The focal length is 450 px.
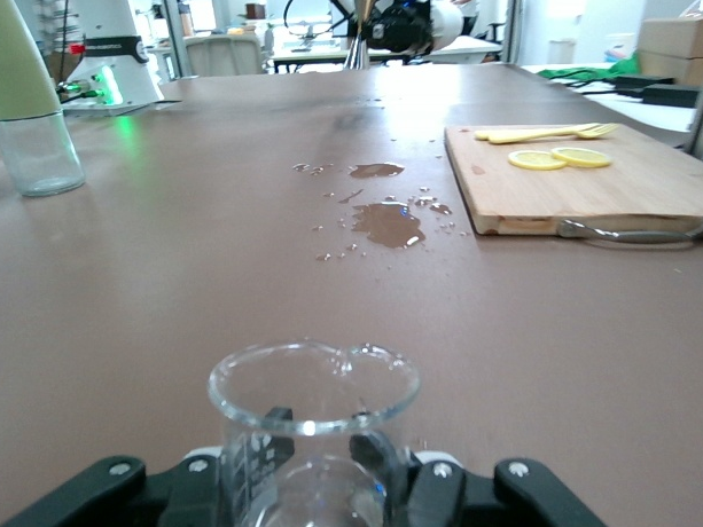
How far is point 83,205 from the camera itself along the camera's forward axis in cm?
46.7

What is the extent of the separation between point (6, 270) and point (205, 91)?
1.060 m

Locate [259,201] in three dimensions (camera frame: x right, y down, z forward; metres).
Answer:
(-0.093, -0.063, 0.450)

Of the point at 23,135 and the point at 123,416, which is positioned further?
the point at 23,135

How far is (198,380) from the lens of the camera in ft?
0.730

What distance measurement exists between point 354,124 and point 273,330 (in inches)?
22.45

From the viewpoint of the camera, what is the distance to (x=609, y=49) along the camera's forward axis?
1380 millimetres

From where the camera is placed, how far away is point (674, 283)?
10.96 inches

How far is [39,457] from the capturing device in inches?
7.31

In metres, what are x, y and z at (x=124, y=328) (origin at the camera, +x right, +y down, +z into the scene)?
(-0.137, 0.039, 0.266)

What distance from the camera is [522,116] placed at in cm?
75.2

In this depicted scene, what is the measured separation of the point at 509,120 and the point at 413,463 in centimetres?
71.1

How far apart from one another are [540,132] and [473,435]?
0.462m

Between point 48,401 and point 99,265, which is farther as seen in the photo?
point 99,265

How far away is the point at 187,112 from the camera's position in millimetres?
958

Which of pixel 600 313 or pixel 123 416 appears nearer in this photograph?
pixel 123 416

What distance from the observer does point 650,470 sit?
166 millimetres
